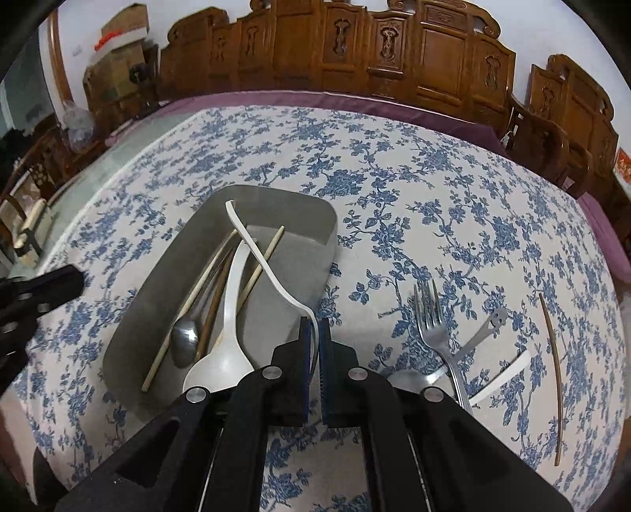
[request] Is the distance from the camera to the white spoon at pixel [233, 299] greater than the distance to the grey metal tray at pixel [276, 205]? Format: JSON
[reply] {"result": false}
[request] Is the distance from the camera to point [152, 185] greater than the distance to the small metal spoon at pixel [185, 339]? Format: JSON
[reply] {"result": true}
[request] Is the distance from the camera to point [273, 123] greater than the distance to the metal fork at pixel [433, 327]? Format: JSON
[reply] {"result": true}
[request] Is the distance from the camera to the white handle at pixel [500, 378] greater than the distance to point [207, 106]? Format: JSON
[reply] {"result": false}
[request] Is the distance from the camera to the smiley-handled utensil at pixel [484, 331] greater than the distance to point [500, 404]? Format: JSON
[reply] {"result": true}
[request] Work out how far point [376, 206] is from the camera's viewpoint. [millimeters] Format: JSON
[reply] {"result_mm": 270}
